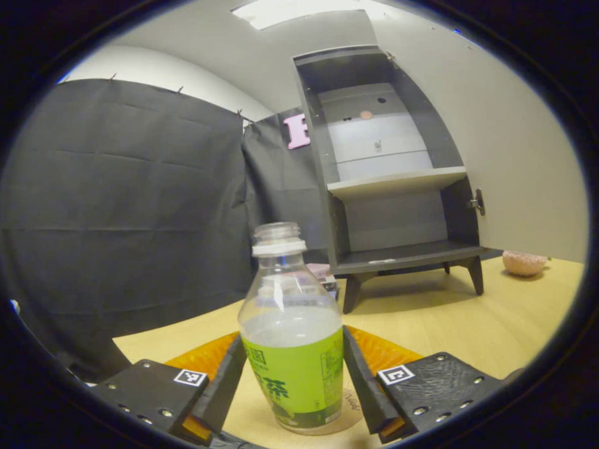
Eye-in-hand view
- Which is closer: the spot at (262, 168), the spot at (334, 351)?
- the spot at (334, 351)
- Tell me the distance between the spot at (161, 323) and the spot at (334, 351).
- 103.7 cm
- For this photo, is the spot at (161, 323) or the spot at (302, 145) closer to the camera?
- the spot at (161, 323)
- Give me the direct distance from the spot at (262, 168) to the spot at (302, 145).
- 34.3 cm
